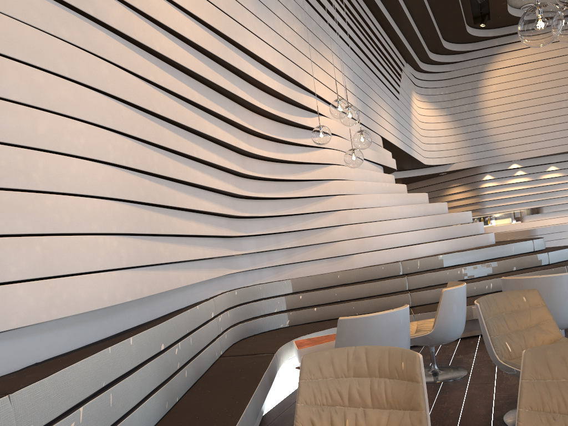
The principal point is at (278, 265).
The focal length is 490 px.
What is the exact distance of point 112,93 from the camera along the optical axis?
255cm

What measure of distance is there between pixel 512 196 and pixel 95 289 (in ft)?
43.2

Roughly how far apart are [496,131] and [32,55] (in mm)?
12597

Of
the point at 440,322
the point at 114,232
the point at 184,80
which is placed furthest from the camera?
the point at 440,322

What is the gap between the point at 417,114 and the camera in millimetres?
11970

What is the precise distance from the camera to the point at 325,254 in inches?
226

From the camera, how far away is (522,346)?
10.2 ft

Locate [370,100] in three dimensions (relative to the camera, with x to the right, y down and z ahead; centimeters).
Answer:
(143, -257, 760)

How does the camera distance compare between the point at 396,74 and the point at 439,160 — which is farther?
the point at 439,160

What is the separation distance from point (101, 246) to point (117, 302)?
0.96 feet

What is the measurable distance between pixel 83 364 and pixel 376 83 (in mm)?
7438

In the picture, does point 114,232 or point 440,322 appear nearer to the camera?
point 114,232

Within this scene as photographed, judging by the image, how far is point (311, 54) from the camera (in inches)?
210

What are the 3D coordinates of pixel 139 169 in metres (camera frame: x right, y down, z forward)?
(-0.79, -0.55, 2.77)

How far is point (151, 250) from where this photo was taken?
9.57 ft

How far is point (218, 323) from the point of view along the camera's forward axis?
4.43 m

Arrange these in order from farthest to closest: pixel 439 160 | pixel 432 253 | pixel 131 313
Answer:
pixel 439 160
pixel 432 253
pixel 131 313

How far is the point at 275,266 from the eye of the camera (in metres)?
5.58

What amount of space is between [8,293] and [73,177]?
0.64 meters

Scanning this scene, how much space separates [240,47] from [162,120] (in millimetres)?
1215

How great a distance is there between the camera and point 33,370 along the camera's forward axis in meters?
1.91

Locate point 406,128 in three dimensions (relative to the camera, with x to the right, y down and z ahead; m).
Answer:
(2.72, -2.90, 10.35)

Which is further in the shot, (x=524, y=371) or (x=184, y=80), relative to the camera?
(x=184, y=80)
